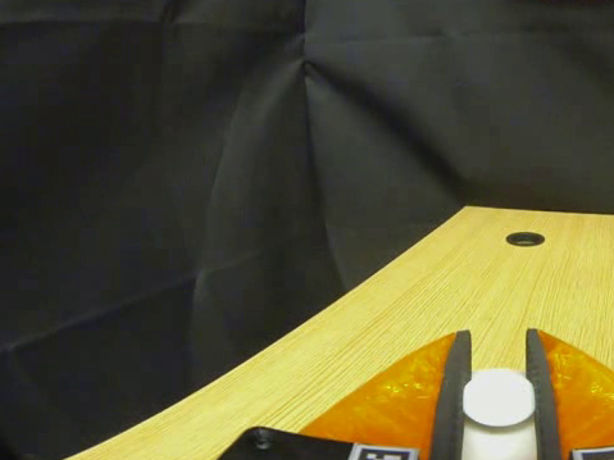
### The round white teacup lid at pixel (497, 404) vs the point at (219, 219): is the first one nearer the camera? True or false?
True.

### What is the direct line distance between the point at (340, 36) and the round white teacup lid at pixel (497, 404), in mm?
I'd say 700 millimetres.

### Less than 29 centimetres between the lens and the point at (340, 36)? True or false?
False.

